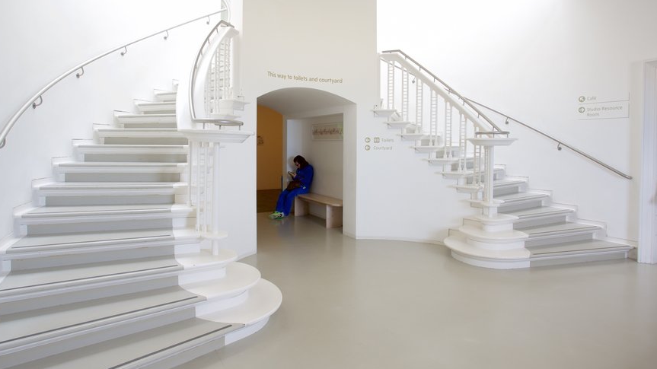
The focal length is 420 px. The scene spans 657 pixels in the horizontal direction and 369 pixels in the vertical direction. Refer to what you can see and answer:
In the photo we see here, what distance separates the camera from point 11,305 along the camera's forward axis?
2494mm

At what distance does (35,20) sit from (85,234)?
6.56ft

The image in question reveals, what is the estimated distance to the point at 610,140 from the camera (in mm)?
5843

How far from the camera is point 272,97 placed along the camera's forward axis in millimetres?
7126

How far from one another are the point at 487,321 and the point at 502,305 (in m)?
0.47

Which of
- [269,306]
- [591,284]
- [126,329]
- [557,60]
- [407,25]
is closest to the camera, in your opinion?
[126,329]

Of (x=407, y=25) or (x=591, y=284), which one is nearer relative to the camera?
(x=591, y=284)

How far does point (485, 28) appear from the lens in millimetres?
7247

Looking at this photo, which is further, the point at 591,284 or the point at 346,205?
the point at 346,205

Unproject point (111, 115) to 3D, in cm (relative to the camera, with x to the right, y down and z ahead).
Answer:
(-279, -89, 518)

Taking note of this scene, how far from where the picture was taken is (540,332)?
3.35 meters

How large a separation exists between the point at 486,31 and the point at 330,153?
351 cm

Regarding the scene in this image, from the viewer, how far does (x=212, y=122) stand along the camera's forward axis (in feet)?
10.8

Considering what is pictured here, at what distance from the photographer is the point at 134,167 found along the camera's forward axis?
4.04 metres

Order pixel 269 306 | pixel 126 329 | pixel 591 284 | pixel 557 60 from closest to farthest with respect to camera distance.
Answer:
1. pixel 126 329
2. pixel 269 306
3. pixel 591 284
4. pixel 557 60

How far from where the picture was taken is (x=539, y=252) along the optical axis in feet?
17.3

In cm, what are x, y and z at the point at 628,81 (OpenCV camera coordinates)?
(389, -134, 561)

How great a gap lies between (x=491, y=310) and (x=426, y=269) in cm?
130

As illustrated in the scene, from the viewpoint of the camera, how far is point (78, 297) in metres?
2.69

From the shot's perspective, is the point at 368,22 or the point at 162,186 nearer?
the point at 162,186

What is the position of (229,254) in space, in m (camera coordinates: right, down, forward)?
(-0.85, 0.60, 3.54)

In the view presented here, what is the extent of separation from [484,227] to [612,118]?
2306 mm

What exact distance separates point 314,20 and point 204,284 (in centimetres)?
441
